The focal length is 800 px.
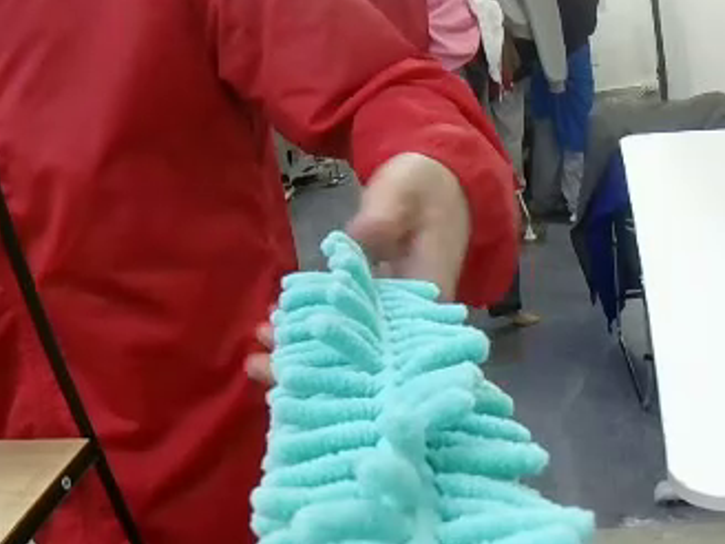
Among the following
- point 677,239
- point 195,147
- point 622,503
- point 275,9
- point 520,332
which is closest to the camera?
point 275,9

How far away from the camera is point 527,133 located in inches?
129.03

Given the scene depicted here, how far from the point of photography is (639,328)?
2.386 metres

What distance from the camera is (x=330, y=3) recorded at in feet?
1.778

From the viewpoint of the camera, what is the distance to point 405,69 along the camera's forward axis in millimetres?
544

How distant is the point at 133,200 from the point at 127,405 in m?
0.168

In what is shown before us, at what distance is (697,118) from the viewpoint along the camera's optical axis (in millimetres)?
2104

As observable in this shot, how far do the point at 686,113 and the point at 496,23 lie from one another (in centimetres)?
63.5

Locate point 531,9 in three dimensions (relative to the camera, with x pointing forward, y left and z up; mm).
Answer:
(2989, -653, 1048)

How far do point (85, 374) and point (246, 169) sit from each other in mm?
209

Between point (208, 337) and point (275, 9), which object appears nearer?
point (275, 9)

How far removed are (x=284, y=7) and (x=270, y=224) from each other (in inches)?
7.47

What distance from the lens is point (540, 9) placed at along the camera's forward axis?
298.7 centimetres

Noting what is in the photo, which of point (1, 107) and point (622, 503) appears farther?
point (622, 503)

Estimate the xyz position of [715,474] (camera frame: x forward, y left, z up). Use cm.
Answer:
(54.8, -26.8, -14.8)

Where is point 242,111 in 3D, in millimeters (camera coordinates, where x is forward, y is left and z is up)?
(620, 95, 128)

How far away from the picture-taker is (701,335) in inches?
29.67

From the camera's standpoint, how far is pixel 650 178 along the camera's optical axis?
49.40 inches

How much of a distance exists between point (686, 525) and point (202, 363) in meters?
1.355

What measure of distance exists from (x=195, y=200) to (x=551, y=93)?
9.200ft

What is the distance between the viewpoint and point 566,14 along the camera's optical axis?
3.069 m

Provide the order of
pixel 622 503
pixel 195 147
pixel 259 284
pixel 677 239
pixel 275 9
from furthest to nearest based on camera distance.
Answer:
pixel 622 503 → pixel 677 239 → pixel 259 284 → pixel 195 147 → pixel 275 9

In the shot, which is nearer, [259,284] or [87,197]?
[87,197]
